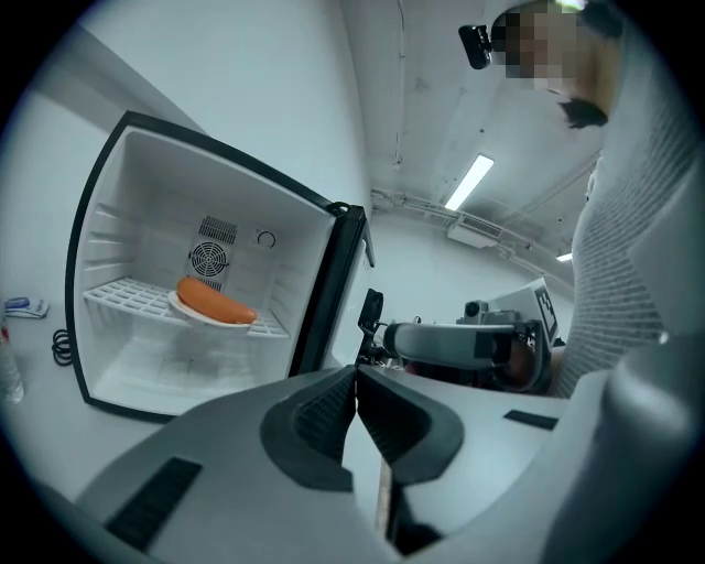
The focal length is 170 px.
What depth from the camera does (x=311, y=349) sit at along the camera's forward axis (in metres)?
0.274

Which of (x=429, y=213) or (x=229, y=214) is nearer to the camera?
(x=229, y=214)

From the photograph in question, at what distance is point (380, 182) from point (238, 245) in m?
3.073

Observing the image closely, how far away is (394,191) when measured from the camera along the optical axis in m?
2.880

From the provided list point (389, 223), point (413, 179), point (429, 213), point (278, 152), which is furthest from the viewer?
point (389, 223)

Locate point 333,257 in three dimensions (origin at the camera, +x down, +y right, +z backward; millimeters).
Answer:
(-44, -34, -278)

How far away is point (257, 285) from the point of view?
1.344 ft

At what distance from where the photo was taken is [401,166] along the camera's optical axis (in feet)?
7.278

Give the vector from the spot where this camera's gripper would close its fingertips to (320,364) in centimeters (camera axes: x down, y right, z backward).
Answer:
(9.1, -6.7, -16.5)

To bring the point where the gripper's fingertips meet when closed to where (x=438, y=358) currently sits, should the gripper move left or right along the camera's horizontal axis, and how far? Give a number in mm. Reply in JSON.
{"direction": "right", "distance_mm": 49}

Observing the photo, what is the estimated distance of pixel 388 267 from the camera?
135.30 inches

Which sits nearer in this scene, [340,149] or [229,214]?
[229,214]

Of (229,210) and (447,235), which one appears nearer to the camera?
(229,210)

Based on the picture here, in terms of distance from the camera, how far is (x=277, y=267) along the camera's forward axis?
424 millimetres

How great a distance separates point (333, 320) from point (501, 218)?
3819 millimetres

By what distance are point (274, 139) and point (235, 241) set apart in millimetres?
788

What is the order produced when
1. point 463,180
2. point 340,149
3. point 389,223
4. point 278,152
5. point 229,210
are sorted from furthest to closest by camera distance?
point 389,223
point 463,180
point 340,149
point 278,152
point 229,210

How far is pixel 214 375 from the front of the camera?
284mm

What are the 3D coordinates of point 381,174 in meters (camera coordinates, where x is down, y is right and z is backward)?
(-1.865, 0.485, -2.539)

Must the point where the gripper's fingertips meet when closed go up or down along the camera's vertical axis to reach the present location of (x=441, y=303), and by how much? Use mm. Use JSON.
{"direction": "down", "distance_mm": 377}

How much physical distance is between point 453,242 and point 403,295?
168.9cm

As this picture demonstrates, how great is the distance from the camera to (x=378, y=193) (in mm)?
3099

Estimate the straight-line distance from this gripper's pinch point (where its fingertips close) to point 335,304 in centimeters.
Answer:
17.0

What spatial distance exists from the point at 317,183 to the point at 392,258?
2454 mm

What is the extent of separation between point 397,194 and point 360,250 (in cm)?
321.0

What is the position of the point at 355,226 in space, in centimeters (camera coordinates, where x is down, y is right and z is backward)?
(-9.6, 0.3, -27.3)

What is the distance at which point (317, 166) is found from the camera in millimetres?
1204
